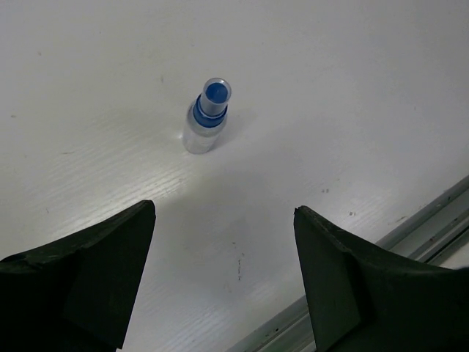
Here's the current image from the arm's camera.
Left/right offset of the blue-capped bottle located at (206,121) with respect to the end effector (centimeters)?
Around 1.4 cm to the left.
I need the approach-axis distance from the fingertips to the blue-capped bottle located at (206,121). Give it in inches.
About 2.9 in along the axis.
